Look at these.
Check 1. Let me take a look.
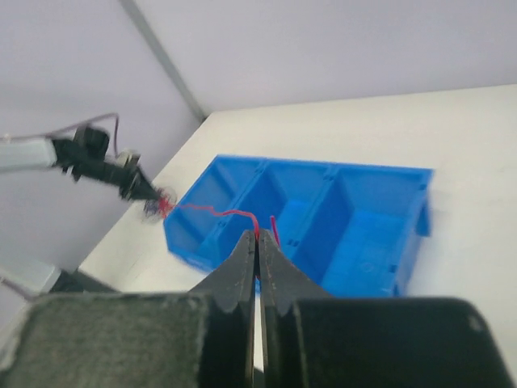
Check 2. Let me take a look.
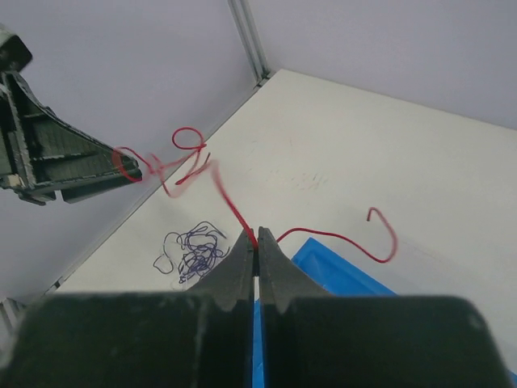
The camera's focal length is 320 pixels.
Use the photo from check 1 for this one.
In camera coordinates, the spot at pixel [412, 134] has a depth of 682 millimetres.
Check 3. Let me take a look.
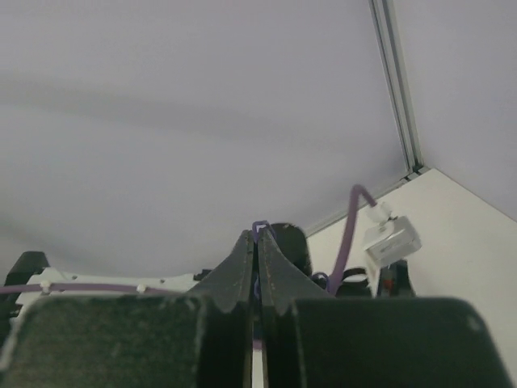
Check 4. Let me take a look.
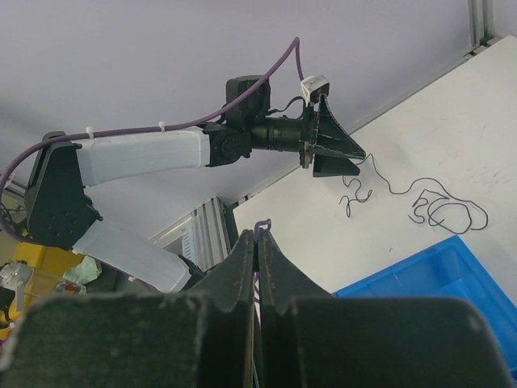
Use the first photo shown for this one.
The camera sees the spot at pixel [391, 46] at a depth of 720 millimetres.
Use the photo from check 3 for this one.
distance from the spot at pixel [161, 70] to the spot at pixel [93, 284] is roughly 385 millimetres
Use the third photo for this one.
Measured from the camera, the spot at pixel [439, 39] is 506 millimetres away.
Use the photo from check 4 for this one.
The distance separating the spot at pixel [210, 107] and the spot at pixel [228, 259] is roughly 617 millimetres.
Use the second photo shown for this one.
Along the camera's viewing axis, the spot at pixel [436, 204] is 452 millimetres out.
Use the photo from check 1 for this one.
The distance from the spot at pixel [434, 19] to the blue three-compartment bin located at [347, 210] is 442 millimetres.
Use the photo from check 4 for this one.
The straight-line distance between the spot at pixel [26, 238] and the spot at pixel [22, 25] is 366 millimetres.
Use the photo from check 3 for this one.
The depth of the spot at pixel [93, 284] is 339 millimetres.
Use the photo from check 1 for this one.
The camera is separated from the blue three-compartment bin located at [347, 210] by 577 millimetres.
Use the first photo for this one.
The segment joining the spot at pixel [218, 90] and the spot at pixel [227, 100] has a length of 47 millimetres.
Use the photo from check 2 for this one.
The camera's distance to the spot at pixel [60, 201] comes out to 591 millimetres.
